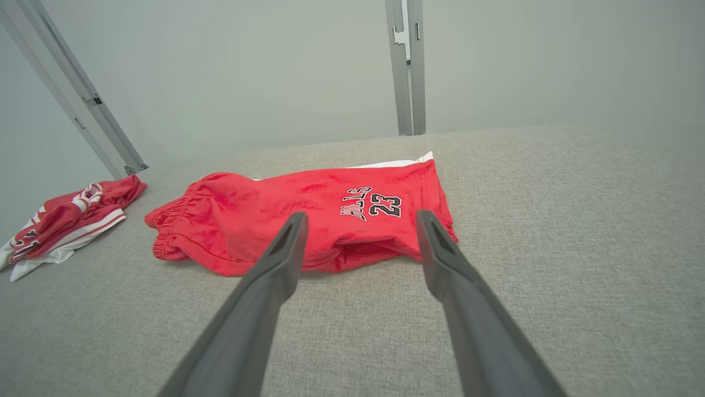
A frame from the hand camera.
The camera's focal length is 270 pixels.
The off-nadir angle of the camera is 54°.
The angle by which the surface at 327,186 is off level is 8°.
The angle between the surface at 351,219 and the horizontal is 28°.
